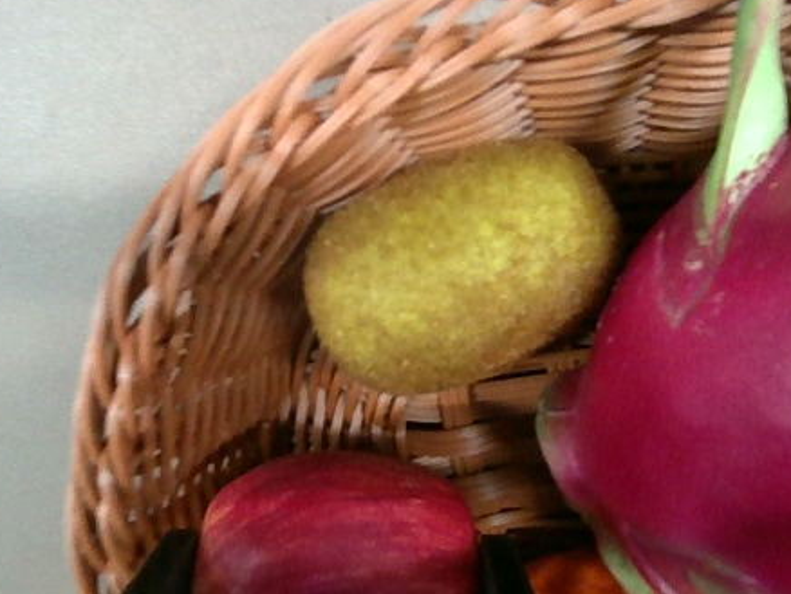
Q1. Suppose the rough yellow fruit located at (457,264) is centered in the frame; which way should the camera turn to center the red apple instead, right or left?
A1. left

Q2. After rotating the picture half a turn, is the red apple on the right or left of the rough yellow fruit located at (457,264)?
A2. right

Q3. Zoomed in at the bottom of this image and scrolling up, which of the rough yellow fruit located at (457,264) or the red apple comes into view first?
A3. the red apple

